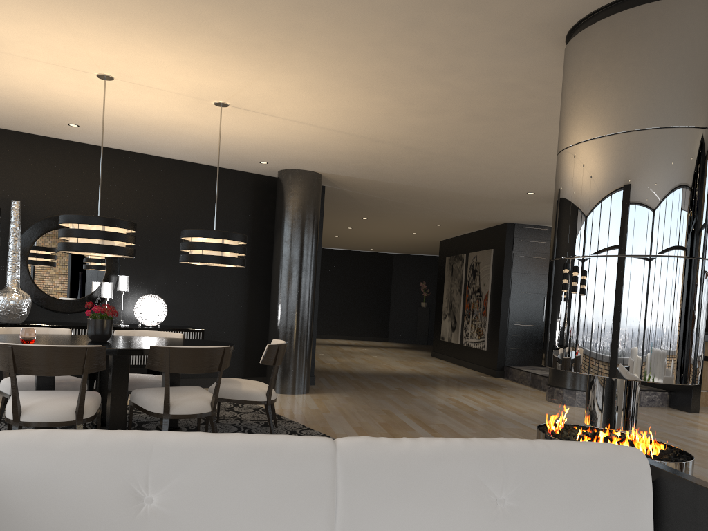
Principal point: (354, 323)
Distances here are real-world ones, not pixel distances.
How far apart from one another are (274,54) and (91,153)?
3687 millimetres

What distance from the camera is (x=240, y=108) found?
5.09 metres

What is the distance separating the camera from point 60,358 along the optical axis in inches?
148

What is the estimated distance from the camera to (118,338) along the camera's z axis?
495 centimetres

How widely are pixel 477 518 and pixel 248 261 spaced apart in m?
6.45

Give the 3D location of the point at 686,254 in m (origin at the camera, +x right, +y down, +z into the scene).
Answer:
(1.54, -0.32, 2.82)

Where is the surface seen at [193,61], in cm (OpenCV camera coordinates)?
(-109, -177, 413)

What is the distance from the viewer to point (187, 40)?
12.4 ft

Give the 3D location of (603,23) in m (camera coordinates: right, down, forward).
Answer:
(1.24, -1.50, 3.04)

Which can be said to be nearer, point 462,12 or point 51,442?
point 51,442

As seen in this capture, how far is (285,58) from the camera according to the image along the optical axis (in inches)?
156

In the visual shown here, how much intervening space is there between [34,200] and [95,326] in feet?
9.05

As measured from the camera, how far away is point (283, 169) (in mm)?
7402

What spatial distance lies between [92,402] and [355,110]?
2996 millimetres

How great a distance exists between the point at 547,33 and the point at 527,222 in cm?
749

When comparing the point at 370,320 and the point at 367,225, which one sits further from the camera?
the point at 370,320

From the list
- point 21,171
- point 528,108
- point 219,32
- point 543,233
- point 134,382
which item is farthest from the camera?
point 543,233

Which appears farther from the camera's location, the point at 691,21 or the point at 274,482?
the point at 691,21

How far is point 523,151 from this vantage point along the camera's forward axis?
5.89 metres

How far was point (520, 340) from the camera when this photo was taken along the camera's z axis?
10828 mm

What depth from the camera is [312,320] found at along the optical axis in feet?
25.0

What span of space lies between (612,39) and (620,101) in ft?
1.07

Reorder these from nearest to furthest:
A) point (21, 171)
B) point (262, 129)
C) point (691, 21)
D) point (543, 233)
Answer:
point (691, 21) → point (262, 129) → point (21, 171) → point (543, 233)
